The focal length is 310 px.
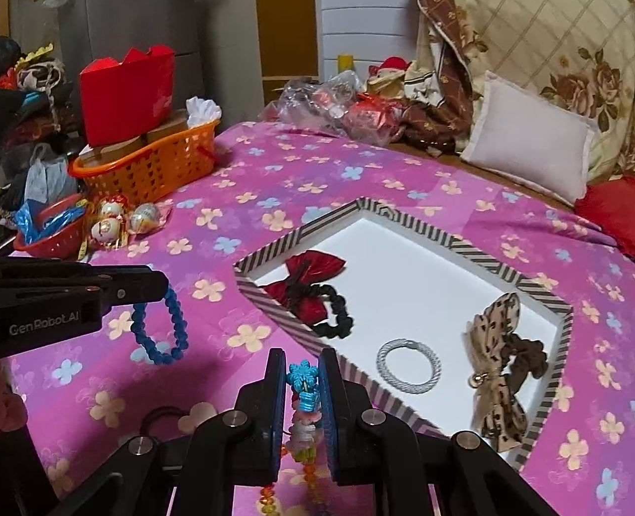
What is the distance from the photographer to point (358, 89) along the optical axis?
3.096ft

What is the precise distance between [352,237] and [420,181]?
265 mm

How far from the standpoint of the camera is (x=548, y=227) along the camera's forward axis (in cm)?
43.8

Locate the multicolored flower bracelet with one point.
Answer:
[305, 425]

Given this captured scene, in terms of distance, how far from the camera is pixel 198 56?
114.5cm

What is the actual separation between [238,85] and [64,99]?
36.29 inches

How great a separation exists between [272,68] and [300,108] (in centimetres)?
65.5

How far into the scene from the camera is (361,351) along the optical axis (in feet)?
0.893

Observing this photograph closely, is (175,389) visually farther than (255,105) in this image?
No

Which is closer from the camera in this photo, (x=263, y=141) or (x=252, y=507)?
(x=252, y=507)

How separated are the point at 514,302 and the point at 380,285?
0.152 m

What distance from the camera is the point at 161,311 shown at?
0.312m

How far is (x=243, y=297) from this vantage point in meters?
0.332

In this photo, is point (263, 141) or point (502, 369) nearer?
point (502, 369)

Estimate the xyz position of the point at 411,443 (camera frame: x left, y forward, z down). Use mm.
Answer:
(-23, 60, 43)

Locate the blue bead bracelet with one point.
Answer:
(161, 325)

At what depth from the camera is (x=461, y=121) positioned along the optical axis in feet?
2.611

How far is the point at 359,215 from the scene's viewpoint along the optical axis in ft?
1.475

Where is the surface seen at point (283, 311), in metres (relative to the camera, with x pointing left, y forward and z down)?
(0.030, 0.269, 0.047)
